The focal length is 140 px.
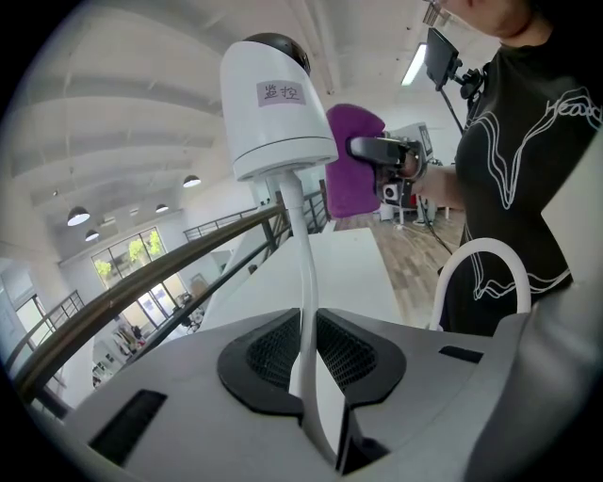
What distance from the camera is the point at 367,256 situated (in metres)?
0.645

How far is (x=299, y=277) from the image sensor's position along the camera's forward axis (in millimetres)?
616

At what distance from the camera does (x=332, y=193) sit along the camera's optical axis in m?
0.186

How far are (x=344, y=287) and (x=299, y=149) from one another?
496mm

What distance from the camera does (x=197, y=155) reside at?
13.834ft

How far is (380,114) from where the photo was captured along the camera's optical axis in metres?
2.707

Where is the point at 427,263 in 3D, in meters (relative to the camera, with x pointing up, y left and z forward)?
(-0.338, -1.678, 1.610)

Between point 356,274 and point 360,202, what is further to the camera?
point 356,274

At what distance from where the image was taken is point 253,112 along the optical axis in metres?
0.069

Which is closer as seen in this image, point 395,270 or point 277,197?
point 395,270

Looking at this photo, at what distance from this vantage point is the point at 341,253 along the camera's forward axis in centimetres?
72.9

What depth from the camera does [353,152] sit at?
16.1cm

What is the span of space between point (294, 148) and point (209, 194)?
685.5cm

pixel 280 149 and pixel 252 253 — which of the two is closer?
pixel 280 149

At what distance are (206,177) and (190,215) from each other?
2.439 meters

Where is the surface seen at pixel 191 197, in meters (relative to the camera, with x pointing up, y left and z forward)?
(1.955, 5.352, 5.502)

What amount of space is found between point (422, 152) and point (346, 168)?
144 mm
